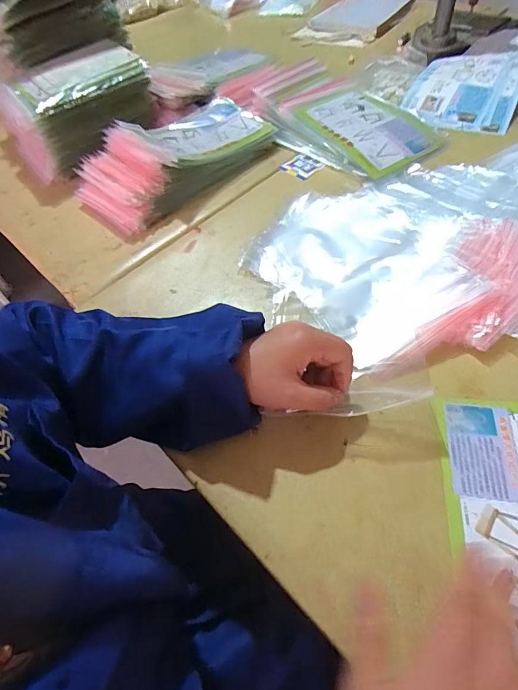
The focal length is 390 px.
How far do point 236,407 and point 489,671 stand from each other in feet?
0.741

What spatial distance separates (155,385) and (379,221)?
0.359 meters

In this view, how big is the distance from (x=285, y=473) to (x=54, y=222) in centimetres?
54.5

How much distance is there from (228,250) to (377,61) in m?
0.629

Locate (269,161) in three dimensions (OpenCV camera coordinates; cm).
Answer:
(1.7, -31.1, 64.6)

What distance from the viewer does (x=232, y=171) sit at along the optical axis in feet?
2.060

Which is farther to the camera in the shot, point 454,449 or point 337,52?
point 337,52

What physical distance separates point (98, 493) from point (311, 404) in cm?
18.1

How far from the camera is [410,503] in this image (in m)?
0.337

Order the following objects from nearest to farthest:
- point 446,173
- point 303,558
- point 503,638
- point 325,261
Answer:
point 503,638 → point 303,558 → point 325,261 → point 446,173

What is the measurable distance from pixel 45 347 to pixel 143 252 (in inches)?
9.33

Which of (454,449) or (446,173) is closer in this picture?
(454,449)

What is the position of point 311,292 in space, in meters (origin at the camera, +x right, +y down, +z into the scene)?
(0.063, -0.063, 0.467)

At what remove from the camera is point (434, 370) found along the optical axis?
39.7 centimetres

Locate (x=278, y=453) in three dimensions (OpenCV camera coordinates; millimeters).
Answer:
(18, 102, 368)

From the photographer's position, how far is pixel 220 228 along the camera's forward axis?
55.5cm

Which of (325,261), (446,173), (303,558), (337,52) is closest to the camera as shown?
(303,558)

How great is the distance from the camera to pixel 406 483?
34.5 centimetres

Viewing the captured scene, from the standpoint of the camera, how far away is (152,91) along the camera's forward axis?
0.692 m

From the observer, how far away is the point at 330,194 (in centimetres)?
56.3

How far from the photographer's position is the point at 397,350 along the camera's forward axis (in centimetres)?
40.9

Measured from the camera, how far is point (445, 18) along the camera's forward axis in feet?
2.423

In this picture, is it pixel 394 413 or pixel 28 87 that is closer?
pixel 394 413
